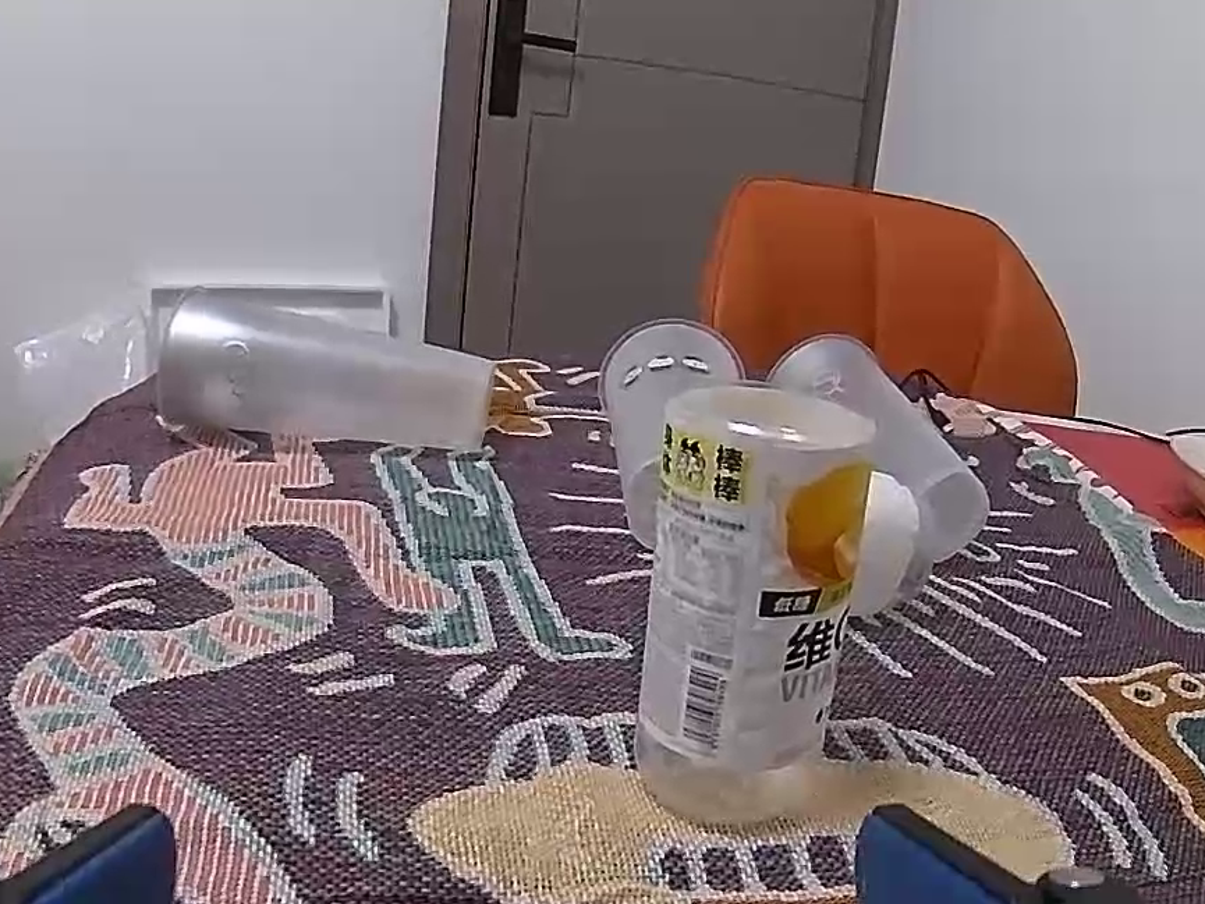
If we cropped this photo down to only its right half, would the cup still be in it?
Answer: No.
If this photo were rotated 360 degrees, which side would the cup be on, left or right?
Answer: Left.
